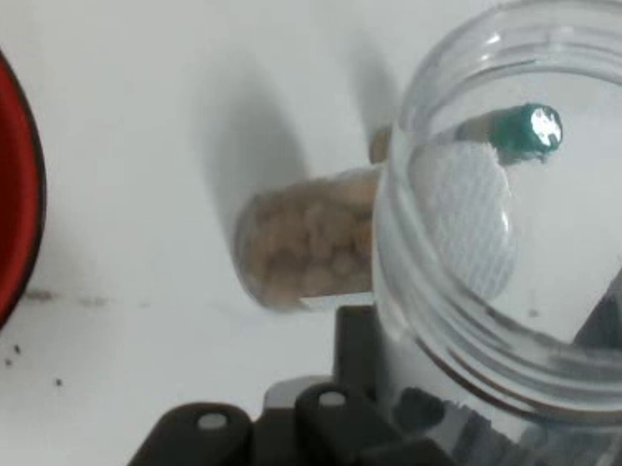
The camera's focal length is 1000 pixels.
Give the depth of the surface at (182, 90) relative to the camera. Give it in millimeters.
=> about 468 millimeters
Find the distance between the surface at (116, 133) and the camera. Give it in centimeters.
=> about 44.0 centimeters
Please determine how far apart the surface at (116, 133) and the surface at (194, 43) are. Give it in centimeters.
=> about 6.5 centimeters
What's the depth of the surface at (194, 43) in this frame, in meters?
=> about 0.476 meters
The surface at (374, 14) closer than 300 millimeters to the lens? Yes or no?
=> no
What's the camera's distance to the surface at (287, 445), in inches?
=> about 5.7 inches
